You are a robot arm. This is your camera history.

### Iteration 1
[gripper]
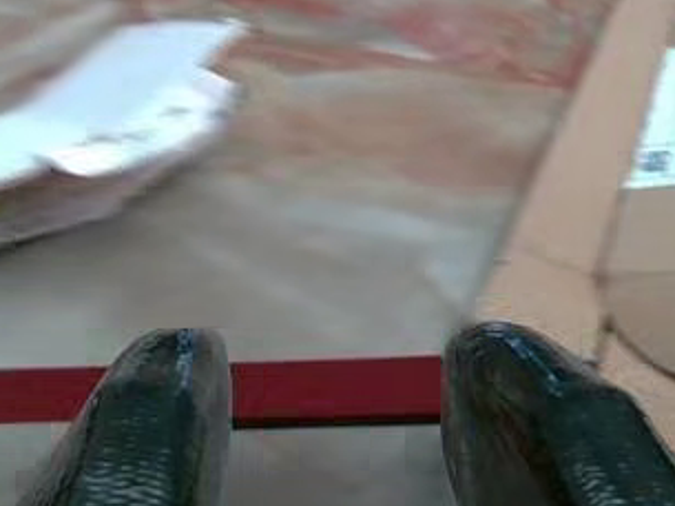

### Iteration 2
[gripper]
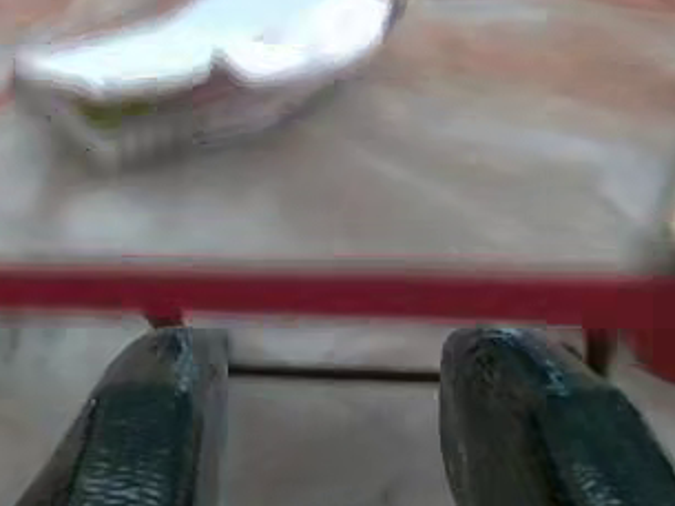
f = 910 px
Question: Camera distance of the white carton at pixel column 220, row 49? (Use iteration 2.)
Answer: Approx. 247 mm

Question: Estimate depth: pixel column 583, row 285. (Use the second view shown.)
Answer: Approx. 210 mm


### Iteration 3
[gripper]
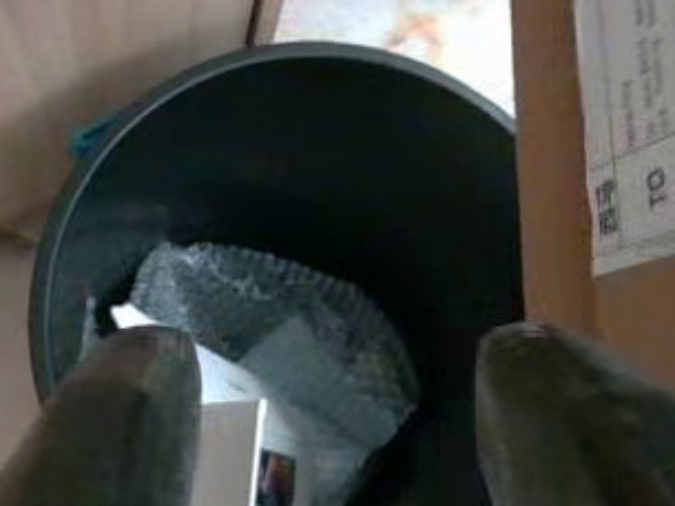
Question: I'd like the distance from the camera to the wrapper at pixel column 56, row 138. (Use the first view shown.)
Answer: Approx. 253 mm

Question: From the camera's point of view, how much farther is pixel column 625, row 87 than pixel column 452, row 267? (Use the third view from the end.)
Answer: Approx. 68 mm


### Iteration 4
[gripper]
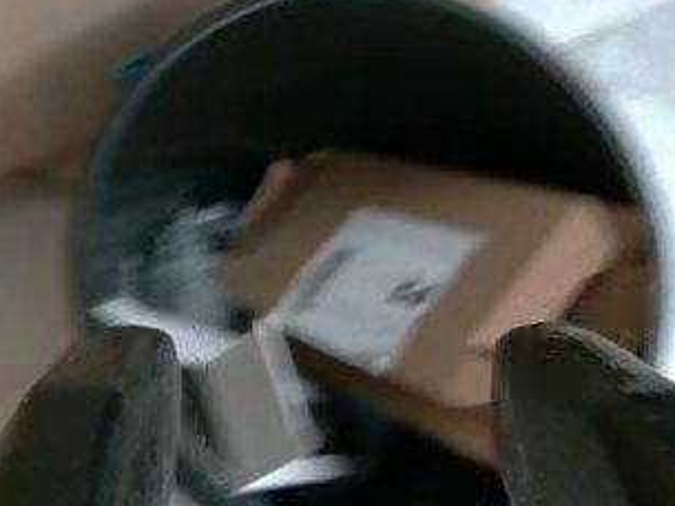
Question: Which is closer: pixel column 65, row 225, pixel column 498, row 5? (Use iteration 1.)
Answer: Pixel column 65, row 225

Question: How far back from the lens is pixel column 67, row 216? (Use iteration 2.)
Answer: Approx. 234 mm

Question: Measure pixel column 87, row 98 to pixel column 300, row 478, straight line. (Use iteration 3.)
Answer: Approx. 296 mm

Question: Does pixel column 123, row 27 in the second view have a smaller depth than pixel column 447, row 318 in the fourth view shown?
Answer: Yes

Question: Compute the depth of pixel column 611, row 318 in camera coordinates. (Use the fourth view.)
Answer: Approx. 459 mm

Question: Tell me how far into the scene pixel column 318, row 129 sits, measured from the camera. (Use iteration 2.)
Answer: Approx. 263 mm

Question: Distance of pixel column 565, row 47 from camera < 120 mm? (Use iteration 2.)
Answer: No

